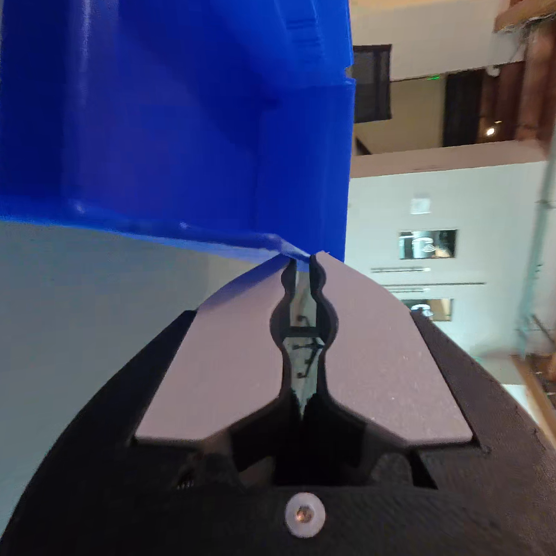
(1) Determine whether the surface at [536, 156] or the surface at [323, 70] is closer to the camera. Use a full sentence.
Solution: Between the surface at [536, 156] and the surface at [323, 70], the one closer to the camera is the surface at [323, 70].
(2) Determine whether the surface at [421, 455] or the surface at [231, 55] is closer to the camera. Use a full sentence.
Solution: Between the surface at [421, 455] and the surface at [231, 55], the one closer to the camera is the surface at [421, 455].
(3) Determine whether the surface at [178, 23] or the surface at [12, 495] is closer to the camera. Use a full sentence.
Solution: Between the surface at [178, 23] and the surface at [12, 495], the one closer to the camera is the surface at [12, 495].
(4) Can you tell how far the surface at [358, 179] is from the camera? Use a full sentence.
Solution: The estimated depth of the surface at [358, 179] from the camera is 4642 millimetres.
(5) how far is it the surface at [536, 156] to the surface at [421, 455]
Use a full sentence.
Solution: distance from the surface at [536, 156] to the surface at [421, 455] is roughly 5428 millimetres
